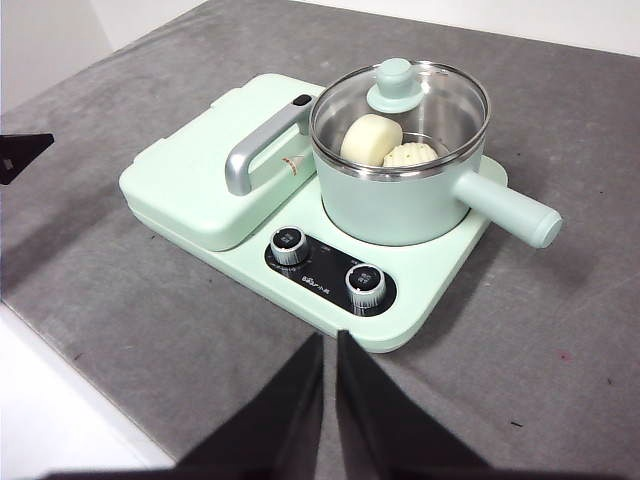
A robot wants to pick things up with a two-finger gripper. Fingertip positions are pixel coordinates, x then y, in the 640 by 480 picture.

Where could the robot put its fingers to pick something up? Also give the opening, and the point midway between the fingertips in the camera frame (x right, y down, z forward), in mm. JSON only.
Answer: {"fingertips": [[334, 292], [397, 287]], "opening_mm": 53, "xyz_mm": [32, 44, 381]}

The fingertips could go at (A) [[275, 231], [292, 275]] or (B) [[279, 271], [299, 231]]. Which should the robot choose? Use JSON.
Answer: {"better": "A", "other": "blocked"}

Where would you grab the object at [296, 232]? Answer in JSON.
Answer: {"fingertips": [[285, 220], [292, 284]]}

